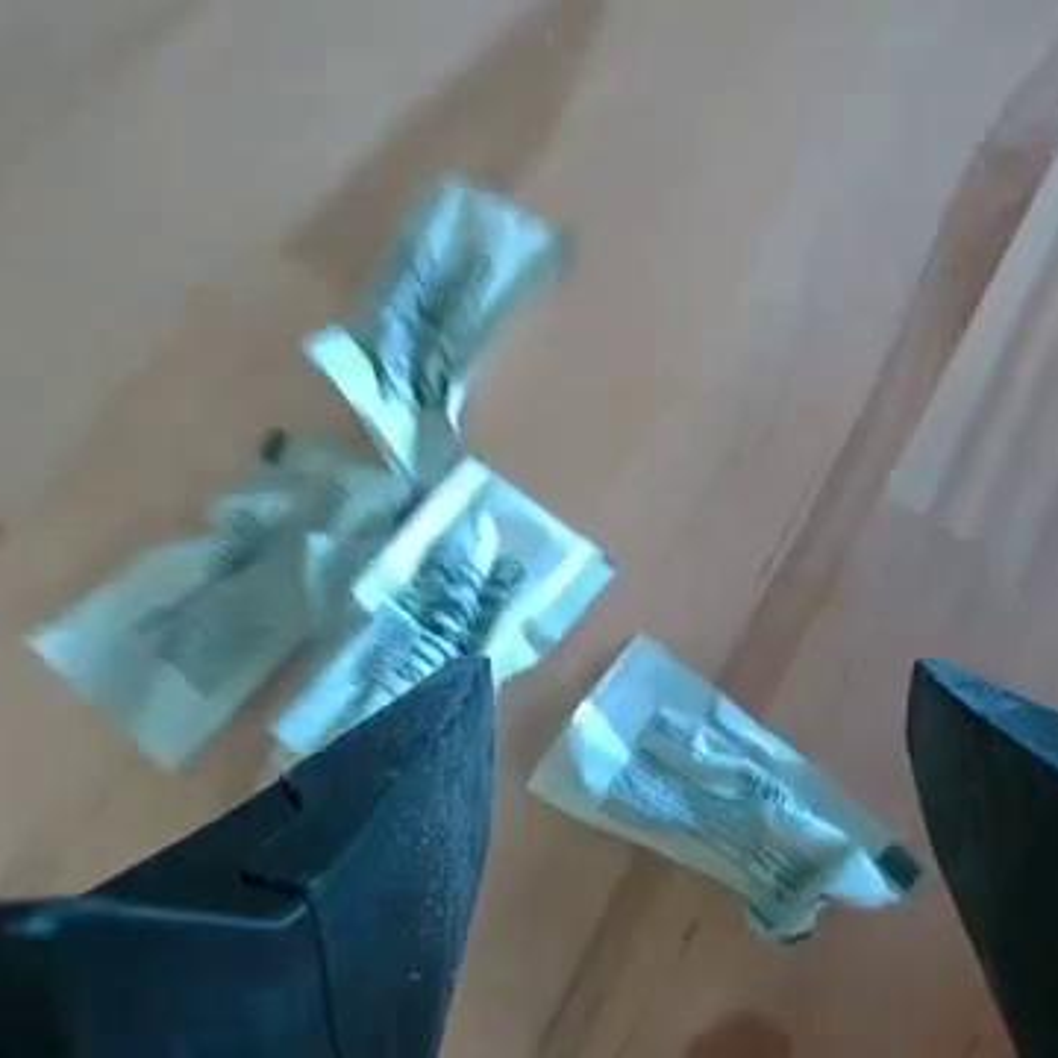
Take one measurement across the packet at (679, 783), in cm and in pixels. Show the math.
Actual size ≈ 5.4 cm
Edge pixels: (582, 706), (828, 901)
Size in the image = √((828 − 582)² + (901 − 706)²) = 314 px
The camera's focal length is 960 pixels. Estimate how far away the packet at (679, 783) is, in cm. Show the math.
Distance = focal length × actual size / size in the image = 960 × 5.4 / 314 = 16.5 cm
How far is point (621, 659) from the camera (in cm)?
16.7
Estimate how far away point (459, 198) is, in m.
0.192
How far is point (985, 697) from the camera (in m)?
0.094
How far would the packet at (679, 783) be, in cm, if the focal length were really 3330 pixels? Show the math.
Distance = focal length × actual size / size in the image = 3330 × 5.4 / 314 = 57.3 cm
